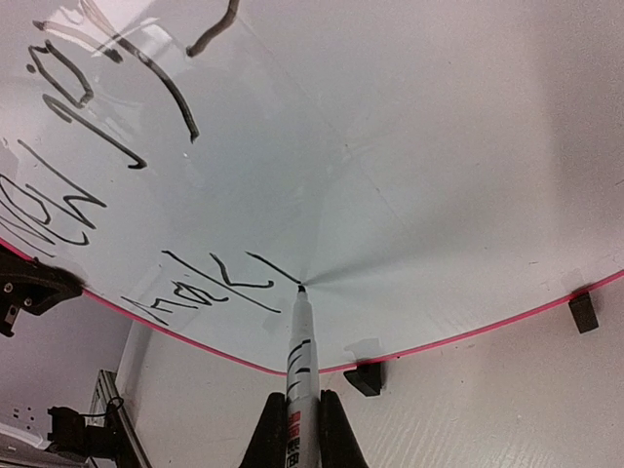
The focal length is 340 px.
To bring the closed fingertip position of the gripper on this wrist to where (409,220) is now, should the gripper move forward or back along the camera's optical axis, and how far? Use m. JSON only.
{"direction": "forward", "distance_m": 0.018}

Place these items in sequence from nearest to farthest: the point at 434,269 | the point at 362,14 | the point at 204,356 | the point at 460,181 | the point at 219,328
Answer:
1. the point at 362,14
2. the point at 460,181
3. the point at 434,269
4. the point at 219,328
5. the point at 204,356

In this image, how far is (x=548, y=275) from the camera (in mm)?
135

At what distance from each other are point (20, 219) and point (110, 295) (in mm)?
74

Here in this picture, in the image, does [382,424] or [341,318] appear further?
[382,424]

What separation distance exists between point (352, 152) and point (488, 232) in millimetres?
64

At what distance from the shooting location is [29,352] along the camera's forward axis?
50.9 cm

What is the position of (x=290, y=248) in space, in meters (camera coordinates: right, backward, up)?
(-0.006, -0.128, -0.005)

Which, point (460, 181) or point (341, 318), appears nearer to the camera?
point (460, 181)

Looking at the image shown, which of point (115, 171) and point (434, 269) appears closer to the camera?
point (115, 171)

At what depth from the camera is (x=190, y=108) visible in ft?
0.272

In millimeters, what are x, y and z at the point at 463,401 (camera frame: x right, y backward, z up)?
(105, -187, -110)

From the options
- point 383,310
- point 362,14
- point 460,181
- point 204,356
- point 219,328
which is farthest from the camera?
point 204,356

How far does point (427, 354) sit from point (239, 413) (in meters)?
0.222

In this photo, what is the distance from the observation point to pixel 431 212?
10.8 centimetres

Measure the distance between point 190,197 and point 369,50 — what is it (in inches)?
2.93

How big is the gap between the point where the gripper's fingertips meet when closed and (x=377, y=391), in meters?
0.154

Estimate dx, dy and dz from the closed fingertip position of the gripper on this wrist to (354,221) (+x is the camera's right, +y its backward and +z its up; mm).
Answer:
(15, -21, 56)

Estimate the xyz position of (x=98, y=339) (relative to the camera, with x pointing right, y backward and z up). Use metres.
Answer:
(-0.449, -0.616, -0.228)

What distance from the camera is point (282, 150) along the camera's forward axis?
0.093 metres

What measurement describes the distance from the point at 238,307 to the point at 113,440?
54.0 cm

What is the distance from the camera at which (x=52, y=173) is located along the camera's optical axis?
10.3 centimetres

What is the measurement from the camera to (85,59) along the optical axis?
69 millimetres

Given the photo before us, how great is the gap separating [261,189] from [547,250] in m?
0.122

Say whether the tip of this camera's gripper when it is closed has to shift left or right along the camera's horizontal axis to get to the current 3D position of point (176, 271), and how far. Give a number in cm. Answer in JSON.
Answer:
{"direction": "left", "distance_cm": 6.2}

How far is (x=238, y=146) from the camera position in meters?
0.093

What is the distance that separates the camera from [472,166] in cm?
9.1
